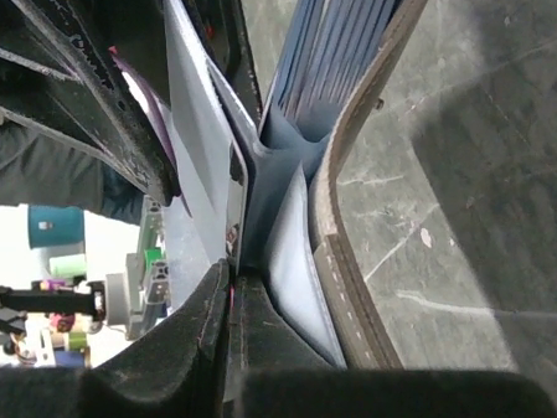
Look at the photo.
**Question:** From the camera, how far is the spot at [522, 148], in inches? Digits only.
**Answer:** 6.5

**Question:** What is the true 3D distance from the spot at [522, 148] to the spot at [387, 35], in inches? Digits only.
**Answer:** 2.4

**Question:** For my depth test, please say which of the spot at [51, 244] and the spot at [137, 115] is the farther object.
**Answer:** spot at [51, 244]

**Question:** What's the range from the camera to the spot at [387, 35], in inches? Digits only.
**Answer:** 5.2

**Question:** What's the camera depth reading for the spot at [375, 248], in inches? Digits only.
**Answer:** 9.7

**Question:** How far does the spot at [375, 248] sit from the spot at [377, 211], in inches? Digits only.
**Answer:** 0.7

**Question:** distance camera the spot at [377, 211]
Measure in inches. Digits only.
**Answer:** 9.6

